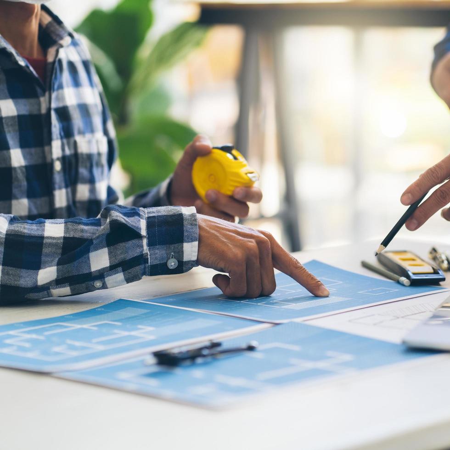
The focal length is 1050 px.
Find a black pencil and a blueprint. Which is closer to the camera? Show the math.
Black pencil: pixel (416, 204), depth ≈ 117.6 cm
Blueprint: pixel (255, 366), depth ≈ 93.5 cm
Depths: 93.5 < 117.6
Closer to the camera: blueprint
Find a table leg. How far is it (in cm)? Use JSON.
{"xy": [285, 142], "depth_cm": 312.7}
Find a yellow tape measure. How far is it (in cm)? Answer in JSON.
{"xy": [222, 171], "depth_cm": 132.2}
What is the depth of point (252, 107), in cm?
318.9
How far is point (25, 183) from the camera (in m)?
1.391
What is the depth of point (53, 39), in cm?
148.1
